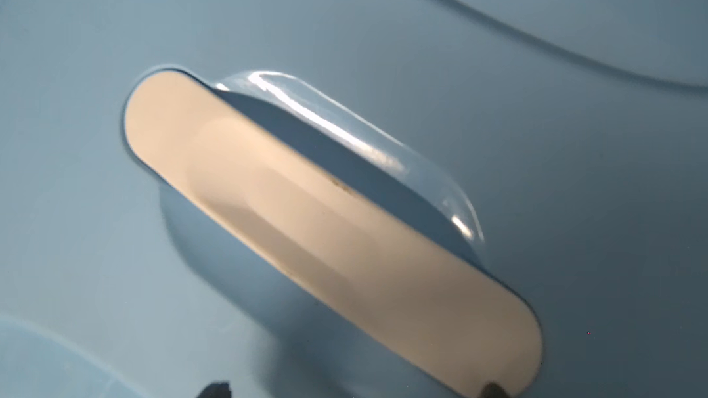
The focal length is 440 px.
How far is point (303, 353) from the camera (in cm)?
10.4
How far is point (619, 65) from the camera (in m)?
0.095
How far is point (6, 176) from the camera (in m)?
0.124
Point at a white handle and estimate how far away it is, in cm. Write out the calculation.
Pixel: (430, 307)
Opposite edges: (128, 103), (534, 376)
Size in the image = sqrt((534 - 128)^2 + (376 - 103)^2) = 489 px
Real size ≈ 11.5 cm
Distance = focal length * real size / size in the image = 440 * 11.5 / 489 = 10.3 cm
